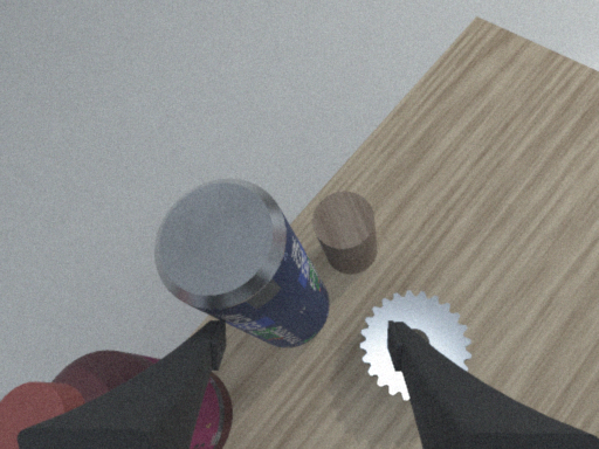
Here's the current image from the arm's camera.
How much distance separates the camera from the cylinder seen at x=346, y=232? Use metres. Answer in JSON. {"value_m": 0.247}
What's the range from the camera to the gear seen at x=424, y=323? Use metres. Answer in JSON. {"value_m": 0.250}
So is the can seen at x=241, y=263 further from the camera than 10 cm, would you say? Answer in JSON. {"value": true}
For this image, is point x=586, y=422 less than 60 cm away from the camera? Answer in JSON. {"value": true}
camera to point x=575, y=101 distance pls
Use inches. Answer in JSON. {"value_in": 12.1}
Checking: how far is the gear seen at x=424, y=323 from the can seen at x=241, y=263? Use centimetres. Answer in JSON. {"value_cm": 13.1}
